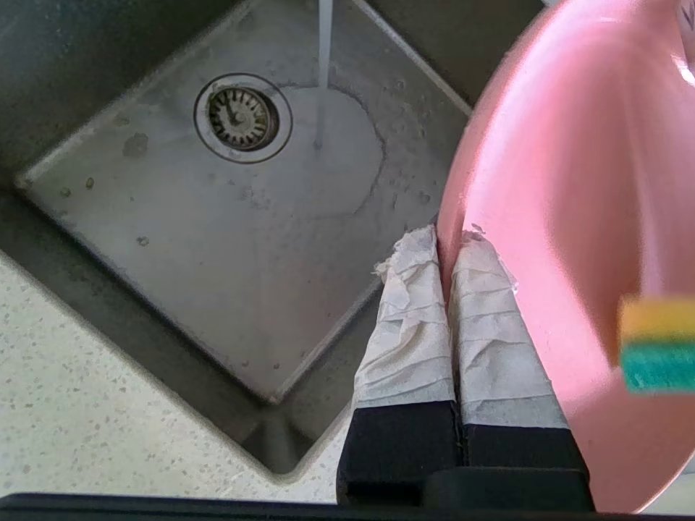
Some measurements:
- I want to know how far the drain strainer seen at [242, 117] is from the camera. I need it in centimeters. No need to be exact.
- Approximately 62 cm
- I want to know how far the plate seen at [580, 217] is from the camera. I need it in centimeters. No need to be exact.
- Approximately 20 cm
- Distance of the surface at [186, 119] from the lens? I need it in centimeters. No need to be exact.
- Approximately 60 cm
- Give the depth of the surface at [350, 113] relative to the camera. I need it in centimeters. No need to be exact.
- Approximately 64 cm
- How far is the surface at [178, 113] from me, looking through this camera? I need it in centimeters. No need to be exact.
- Approximately 60 cm
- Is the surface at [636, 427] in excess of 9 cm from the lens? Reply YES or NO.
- YES
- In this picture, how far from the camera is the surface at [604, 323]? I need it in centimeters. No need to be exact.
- Approximately 21 cm
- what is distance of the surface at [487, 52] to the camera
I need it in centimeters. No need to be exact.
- Approximately 56 cm
